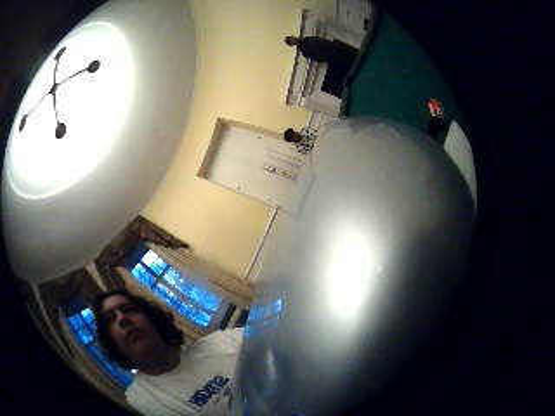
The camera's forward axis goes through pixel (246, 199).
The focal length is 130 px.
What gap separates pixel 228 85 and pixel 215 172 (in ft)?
6.750

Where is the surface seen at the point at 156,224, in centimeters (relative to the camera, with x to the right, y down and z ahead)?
(-203.2, 58.4, 268.4)

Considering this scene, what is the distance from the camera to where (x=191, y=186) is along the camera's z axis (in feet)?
9.912

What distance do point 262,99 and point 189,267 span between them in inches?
138.28

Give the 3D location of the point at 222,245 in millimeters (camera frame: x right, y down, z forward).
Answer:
(-451, 908, 2525)

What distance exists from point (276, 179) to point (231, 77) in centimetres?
250.0

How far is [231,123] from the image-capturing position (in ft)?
9.742

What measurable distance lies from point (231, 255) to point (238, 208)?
94.8 centimetres

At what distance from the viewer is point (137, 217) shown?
2585 millimetres

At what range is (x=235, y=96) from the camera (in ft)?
8.092

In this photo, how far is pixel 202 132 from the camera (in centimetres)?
303.8

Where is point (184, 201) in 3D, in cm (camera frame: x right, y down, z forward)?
(-139.7, 6.7, 290.3)

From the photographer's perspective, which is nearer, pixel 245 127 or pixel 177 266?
pixel 177 266

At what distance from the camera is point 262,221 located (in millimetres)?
2637

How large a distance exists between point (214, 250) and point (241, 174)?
174.4 cm

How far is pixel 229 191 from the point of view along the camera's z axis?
9.510 ft

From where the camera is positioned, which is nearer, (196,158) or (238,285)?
(238,285)

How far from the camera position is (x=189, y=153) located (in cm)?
321.0

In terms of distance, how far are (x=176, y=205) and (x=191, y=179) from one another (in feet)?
2.367

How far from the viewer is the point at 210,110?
9.134 ft

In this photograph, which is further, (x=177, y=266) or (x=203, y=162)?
(x=203, y=162)
